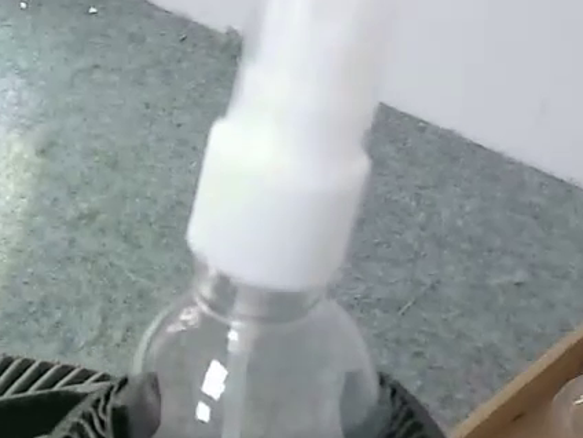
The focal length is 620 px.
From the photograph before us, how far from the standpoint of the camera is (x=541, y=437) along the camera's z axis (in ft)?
1.021

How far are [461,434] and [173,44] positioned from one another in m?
0.411

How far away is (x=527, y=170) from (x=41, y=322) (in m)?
0.340

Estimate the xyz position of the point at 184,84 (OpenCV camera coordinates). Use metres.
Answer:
(-0.086, -0.107, 0.505)

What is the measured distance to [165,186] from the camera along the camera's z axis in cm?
42.2

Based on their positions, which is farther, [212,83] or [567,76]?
[212,83]

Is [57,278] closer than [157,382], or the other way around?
[157,382]

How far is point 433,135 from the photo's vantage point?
0.475 meters

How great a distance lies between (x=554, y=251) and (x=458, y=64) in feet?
0.536

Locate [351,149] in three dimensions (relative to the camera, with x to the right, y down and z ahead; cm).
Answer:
(0.8, -0.9, 8.5)

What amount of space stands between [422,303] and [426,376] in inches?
1.92

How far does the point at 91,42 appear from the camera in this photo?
54.4 cm

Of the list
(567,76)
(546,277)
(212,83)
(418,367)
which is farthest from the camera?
(212,83)

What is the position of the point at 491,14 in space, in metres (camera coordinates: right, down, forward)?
(0.138, -0.140, 0.444)

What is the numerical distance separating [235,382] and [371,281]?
28.0cm

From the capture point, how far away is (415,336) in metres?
0.349

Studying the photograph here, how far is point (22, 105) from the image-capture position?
0.480 meters

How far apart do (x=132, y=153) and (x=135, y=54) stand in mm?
127

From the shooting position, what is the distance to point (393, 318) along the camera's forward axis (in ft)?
1.169

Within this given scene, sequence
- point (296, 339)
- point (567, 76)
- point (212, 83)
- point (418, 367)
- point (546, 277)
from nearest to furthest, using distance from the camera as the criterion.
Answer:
point (296, 339) < point (418, 367) < point (546, 277) < point (567, 76) < point (212, 83)

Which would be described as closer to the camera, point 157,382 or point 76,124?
point 157,382

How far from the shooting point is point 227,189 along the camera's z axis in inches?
3.34

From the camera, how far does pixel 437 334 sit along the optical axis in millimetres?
351
